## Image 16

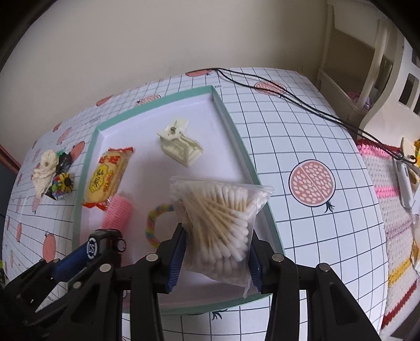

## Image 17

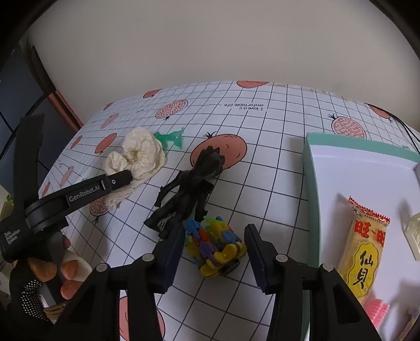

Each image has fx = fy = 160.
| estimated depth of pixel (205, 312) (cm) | 10.3 |
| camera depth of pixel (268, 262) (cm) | 7.1 |
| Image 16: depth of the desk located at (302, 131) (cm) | 20.9 |
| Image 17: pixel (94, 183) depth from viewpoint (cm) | 15.0 |
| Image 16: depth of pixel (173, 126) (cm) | 17.2 |
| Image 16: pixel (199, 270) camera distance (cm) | 9.9 |
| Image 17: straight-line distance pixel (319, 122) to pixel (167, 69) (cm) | 40.9 |
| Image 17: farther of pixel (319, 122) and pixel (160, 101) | pixel (160, 101) |
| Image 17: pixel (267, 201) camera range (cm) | 14.5 |
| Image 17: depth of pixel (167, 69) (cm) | 36.2 |
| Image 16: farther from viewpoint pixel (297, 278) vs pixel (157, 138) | pixel (157, 138) |
